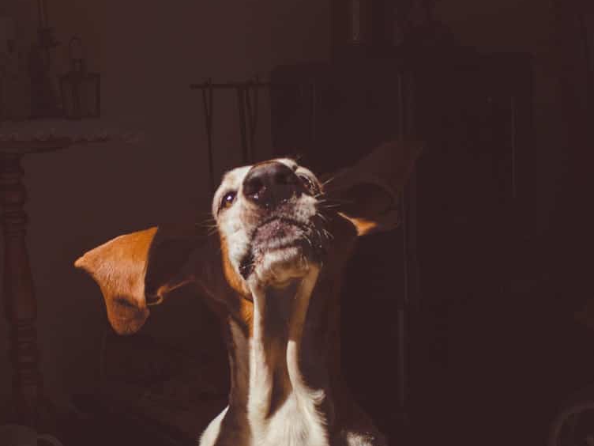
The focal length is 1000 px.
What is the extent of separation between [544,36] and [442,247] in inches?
55.0

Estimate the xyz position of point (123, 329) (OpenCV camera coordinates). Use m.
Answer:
(-0.21, 0.13, 1.17)

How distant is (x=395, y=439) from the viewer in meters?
2.67

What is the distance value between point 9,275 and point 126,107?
0.75 metres

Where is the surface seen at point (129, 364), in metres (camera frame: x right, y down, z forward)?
(-0.44, 0.37, 2.60)

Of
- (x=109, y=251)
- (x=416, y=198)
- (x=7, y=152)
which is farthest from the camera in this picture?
(x=416, y=198)

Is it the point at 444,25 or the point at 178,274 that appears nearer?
the point at 178,274

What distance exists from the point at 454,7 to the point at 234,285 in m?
2.64

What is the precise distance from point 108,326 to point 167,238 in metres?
1.67

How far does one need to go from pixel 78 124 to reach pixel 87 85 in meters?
0.25

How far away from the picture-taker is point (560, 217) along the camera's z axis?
142 inches

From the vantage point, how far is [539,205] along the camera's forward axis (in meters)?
3.74

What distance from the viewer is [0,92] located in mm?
2252

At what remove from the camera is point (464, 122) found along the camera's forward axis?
2671 mm

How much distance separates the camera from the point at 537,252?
3.05 m

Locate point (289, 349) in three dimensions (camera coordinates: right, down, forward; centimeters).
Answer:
(-1, 15, 117)

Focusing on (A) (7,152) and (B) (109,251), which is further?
(A) (7,152)

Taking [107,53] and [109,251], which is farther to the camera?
[107,53]

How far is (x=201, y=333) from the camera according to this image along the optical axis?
3040mm

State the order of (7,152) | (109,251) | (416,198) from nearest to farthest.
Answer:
(109,251) < (7,152) < (416,198)

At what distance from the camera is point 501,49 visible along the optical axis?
12.0 ft

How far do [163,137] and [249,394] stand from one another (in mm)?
1842

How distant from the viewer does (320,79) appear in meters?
2.76
